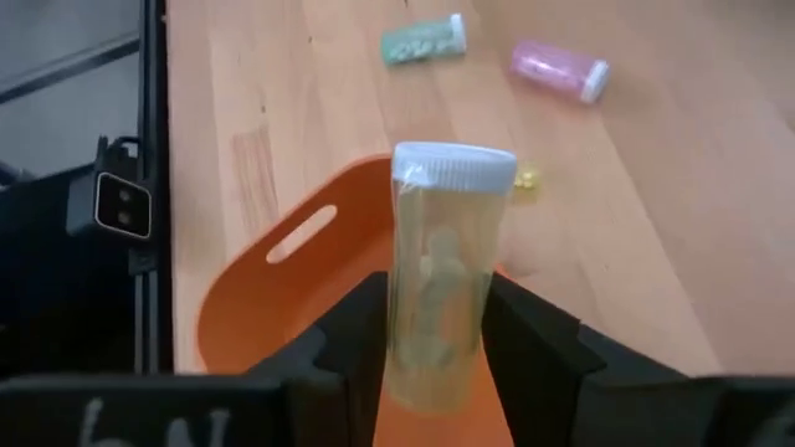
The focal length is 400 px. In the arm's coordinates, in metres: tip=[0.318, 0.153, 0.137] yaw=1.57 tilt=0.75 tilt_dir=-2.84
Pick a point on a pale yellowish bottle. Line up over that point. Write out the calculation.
Pale yellowish bottle: pixel (437, 268)
Going straight down, the gripper lands at: (435, 291)
Offset right in the image ≈ 0.004 m
Offset up in the image ≈ 0.002 m
Image right, in the arm's axes = (cos(yaw), sin(yaw)) = (cos(1.57), sin(1.57)) = (0.001, 1.000)
Image up, in the arm's axes = (-sin(yaw), cos(yaw)) = (-1.000, 0.001)
Move = offset right · image right + offset up · image up = 0.004 · (0.001, 1.000) + 0.002 · (-1.000, 0.001) = (-0.002, 0.004) m
Target = tip + move = (0.318, 0.153) + (-0.002, 0.004) = (0.316, 0.157) m
Distance to move = √((-0.002)² + 0.004²) = 0.004 m
Already lined up (within 0.02 m)? 0.004 < 0.02, so yes
